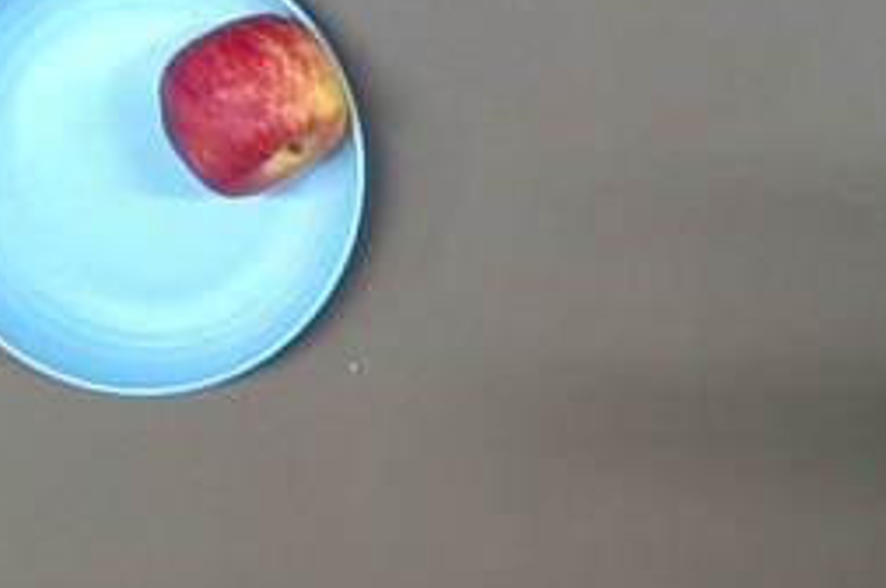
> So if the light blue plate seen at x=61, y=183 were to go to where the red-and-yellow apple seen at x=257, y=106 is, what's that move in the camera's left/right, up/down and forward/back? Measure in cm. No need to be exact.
10 to the right / 3 up / 7 back
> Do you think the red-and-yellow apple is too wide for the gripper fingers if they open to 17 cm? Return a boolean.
False
